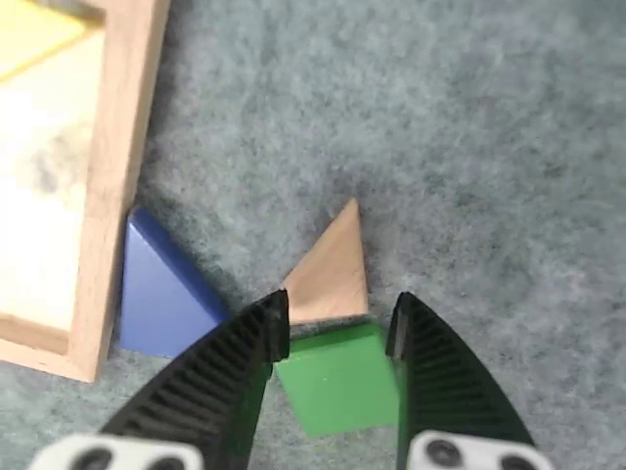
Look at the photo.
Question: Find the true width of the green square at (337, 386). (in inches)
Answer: 1.4 in

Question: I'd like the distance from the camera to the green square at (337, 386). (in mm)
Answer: 140 mm

